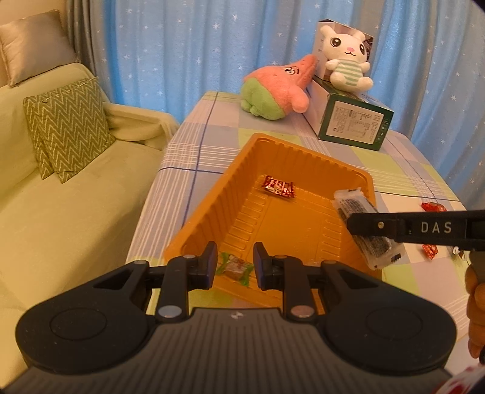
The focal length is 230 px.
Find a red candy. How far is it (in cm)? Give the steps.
Location: (277, 187)
Endpoints: (263, 182), (294, 191)
Apparent size = sqrt((294 - 263)^2 + (191 - 182)^2) = 32 px
Real size ≈ 5.3 cm
Distance from the camera = focal length * real size / apparent size = 230 * 5.3 / 32 = 38.1 cm
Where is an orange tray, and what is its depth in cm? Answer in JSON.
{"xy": [212, 200], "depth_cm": 24.8}
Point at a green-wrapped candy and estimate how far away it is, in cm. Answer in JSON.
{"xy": [233, 267], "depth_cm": 24.4}
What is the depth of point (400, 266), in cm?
27.5
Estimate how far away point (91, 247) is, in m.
0.607
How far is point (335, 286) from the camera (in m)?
0.072
